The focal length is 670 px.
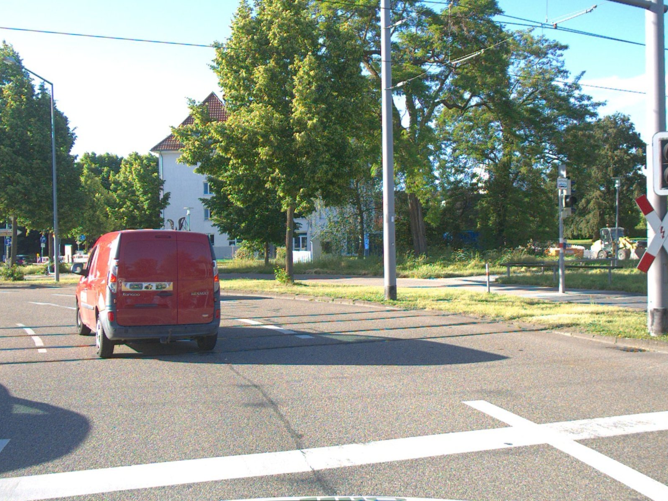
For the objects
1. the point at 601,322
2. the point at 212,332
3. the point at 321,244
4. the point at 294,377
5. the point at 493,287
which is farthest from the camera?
the point at 321,244

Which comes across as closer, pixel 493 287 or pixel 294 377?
pixel 294 377

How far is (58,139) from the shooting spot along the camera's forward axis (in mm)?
37003

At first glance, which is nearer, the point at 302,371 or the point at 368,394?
the point at 368,394

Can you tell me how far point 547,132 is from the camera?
36.9 metres

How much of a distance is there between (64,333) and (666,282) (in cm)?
1859

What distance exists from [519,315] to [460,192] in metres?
23.8

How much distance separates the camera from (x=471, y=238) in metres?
44.4

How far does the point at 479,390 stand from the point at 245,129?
16.7 m

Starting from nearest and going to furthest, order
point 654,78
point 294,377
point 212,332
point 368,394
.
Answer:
point 368,394
point 294,377
point 212,332
point 654,78

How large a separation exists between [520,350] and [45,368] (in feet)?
21.7

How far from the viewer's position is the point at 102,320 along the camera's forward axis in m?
9.45

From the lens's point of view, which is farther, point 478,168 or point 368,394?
point 478,168

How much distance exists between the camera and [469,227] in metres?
43.9

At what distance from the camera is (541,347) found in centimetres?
1039

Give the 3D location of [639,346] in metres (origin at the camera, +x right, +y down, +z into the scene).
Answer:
(4.70, 1.41, 10.51)

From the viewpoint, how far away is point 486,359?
9.32 meters

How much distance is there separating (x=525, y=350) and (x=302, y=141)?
13318 millimetres

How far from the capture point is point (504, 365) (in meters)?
8.71

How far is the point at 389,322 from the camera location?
540 inches

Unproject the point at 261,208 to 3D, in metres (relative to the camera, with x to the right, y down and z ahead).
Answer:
(-4.31, -2.38, 39.84)

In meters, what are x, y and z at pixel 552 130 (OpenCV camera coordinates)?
(11.93, -6.28, 37.12)

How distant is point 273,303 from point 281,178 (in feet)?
19.9
